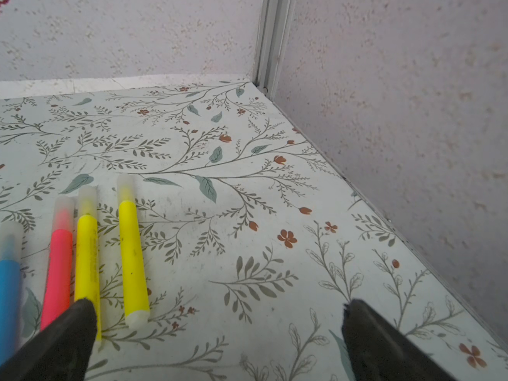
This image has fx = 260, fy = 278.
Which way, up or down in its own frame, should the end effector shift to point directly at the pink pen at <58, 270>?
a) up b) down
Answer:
b) down
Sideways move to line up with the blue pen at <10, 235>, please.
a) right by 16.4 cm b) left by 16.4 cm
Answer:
b) left by 16.4 cm
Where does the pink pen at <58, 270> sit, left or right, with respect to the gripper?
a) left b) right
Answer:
a) left
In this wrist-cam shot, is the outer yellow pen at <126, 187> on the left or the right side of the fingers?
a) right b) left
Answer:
b) left
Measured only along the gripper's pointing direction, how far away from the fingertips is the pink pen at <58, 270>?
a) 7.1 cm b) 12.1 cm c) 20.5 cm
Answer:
a) 7.1 cm
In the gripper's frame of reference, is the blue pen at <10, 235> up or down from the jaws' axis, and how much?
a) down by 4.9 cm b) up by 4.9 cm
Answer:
a) down by 4.9 cm
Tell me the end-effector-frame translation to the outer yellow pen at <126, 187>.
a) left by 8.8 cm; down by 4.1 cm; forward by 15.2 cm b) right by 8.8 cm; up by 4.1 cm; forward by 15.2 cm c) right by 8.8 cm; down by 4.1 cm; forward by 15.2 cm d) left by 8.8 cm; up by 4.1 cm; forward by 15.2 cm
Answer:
a) left by 8.8 cm; down by 4.1 cm; forward by 15.2 cm
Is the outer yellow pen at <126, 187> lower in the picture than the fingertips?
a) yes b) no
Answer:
b) no
